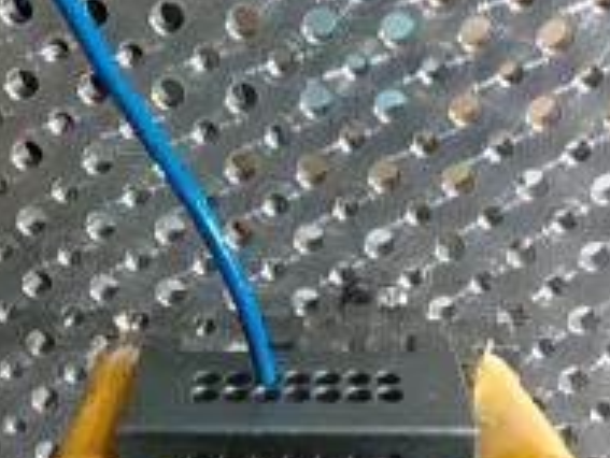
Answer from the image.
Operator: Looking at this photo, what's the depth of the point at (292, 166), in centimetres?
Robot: ~27.0 centimetres.
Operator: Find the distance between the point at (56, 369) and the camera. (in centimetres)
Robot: ~29.9 centimetres.
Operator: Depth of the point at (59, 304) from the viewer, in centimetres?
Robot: ~29.1 centimetres.
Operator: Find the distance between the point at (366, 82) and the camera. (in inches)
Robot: ~10.2 inches.
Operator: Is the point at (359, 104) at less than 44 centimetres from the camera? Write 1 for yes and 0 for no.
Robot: 1
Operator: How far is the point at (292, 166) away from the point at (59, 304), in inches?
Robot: ~3.3 inches.
